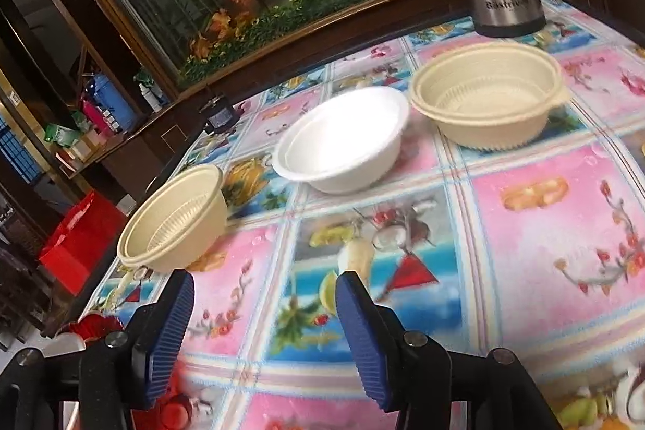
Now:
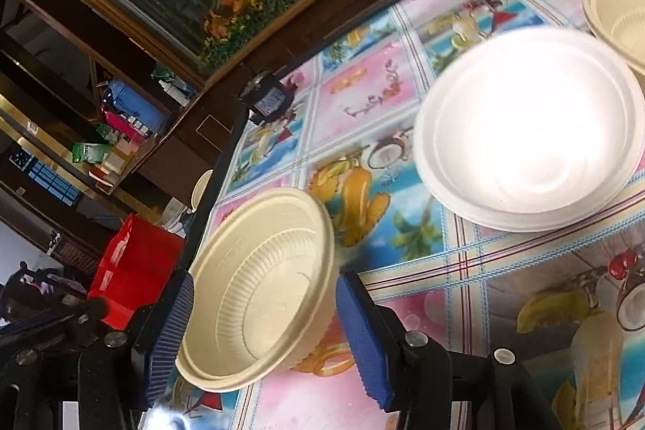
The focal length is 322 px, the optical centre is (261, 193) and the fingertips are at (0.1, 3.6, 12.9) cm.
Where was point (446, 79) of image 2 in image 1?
[310, 113]
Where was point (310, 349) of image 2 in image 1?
[198, 256]
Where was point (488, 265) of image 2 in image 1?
[305, 213]
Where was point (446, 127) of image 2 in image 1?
[301, 137]
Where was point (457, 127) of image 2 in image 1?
[308, 140]
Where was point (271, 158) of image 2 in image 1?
[210, 157]
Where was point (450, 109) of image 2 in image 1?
[307, 130]
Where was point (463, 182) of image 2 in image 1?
[296, 165]
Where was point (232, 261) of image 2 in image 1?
[163, 212]
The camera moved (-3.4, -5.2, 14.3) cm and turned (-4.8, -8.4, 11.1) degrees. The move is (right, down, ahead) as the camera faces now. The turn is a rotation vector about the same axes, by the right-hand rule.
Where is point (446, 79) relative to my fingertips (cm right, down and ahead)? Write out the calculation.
Same point in image 1: (310, 113)
Lens distortion: too large to triangulate
Estimated depth ~ 15.9 cm
Right of the camera ~ 11.0 cm
Down from the camera ~ -6.7 cm
From the fingertips = (right, down, depth) - fingertips = (11.0, -6.7, 15.9) - (0.1, 3.6, 12.9) = (10.9, -10.3, 3.0) cm
Between the fingers? no
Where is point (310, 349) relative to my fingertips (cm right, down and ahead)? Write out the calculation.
Same point in image 1: (198, 256)
Lens distortion: too large to triangulate
Estimated depth ~ 16.3 cm
Right of the camera ~ 2.7 cm
Down from the camera ~ 8.7 cm
From the fingertips = (right, down, depth) - fingertips = (2.7, 8.7, 16.3) - (0.1, 3.6, 12.9) = (2.6, 5.1, 3.4) cm
Between the fingers? no
